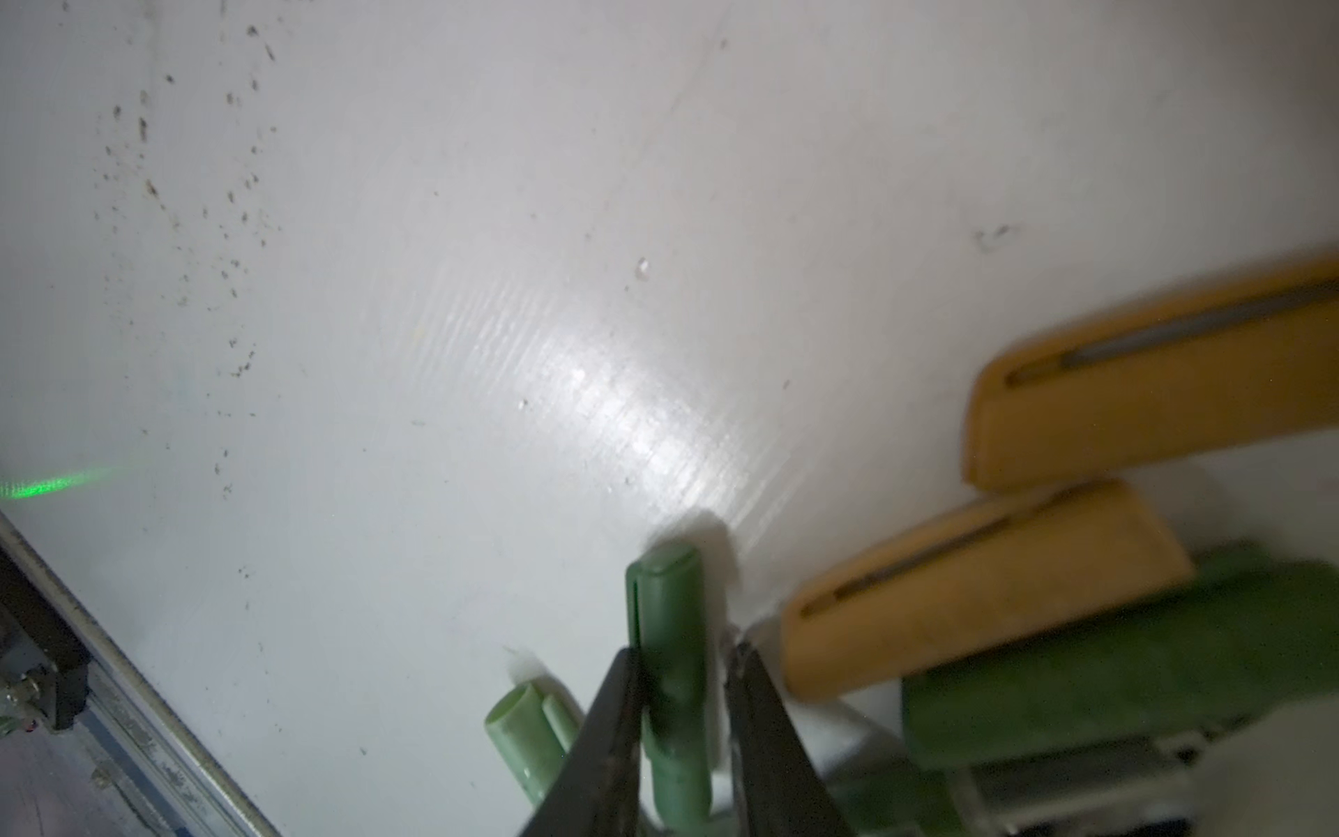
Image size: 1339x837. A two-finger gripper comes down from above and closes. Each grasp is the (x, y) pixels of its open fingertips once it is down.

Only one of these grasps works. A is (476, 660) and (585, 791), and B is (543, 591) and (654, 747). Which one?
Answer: A

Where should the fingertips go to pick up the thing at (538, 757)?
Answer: [[483, 666], [592, 766]]

